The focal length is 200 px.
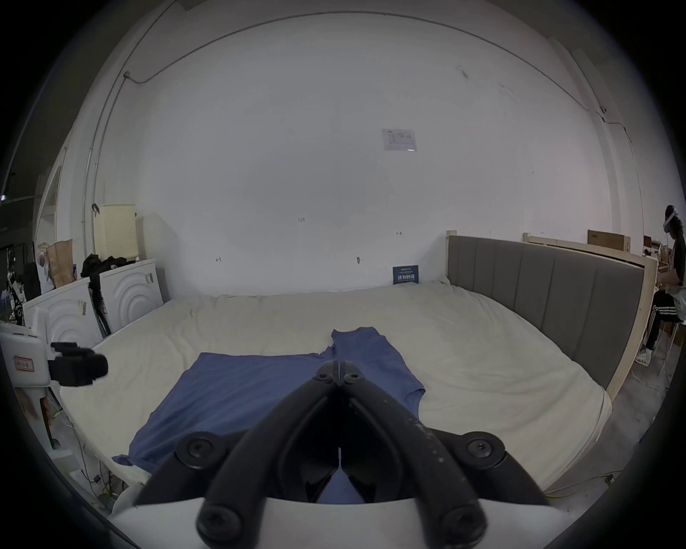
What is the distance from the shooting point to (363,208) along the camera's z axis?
1208 millimetres

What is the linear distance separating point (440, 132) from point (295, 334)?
1.532 m

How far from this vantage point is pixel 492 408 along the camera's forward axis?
0.288m

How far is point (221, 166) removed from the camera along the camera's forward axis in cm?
112.1

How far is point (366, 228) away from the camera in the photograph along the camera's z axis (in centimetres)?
123.6

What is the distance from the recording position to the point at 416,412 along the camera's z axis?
0.341m

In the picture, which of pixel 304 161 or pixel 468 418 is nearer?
pixel 468 418

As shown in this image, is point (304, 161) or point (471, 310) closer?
point (471, 310)

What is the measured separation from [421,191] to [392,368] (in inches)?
44.24

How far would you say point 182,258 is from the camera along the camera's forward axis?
125.6 centimetres

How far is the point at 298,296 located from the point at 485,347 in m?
0.981

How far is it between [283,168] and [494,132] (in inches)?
65.82

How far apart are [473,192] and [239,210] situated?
5.329 ft

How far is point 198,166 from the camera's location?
1.108 meters

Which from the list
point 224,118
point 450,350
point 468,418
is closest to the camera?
point 468,418

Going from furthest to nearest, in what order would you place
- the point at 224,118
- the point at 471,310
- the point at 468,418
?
the point at 224,118 > the point at 471,310 > the point at 468,418

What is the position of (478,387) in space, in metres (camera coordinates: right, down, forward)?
(0.317, 0.262, 0.357)

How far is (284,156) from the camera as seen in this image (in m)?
1.126

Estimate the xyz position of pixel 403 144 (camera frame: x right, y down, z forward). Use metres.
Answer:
(0.397, -0.852, 1.116)

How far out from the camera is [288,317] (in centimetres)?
86.5

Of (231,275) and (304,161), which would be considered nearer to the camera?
(304,161)

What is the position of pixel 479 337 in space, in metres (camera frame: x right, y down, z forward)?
(0.435, 0.201, 0.535)

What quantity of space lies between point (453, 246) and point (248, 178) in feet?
4.488
